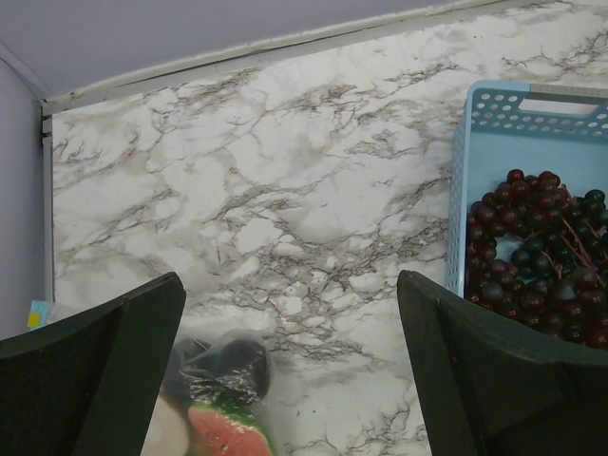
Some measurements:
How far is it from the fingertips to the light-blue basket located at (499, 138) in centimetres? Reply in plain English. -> It measures 43.4cm.
